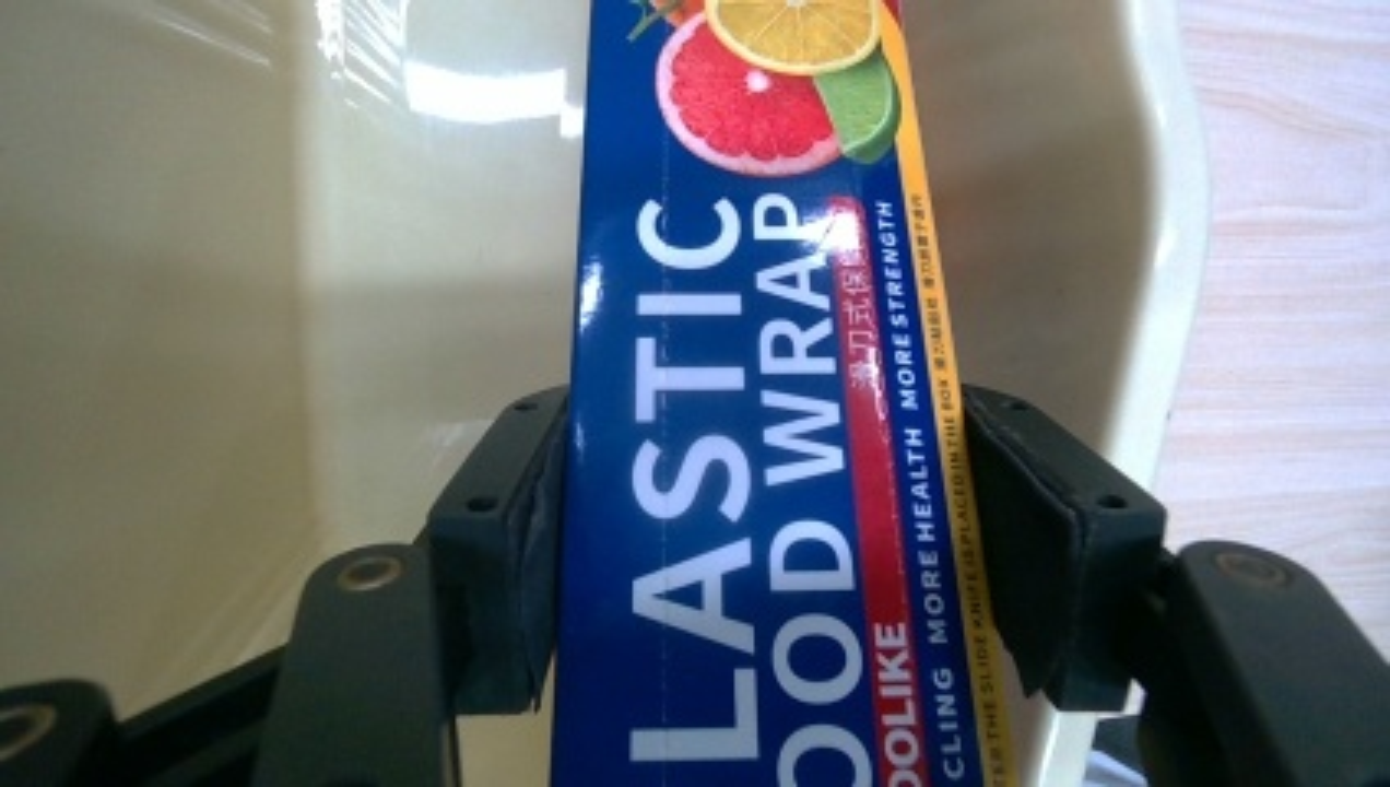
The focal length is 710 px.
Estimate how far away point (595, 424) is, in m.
0.086
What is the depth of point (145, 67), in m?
0.128
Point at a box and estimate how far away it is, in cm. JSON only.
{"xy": [778, 657], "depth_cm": 8.0}
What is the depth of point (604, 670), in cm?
7.9
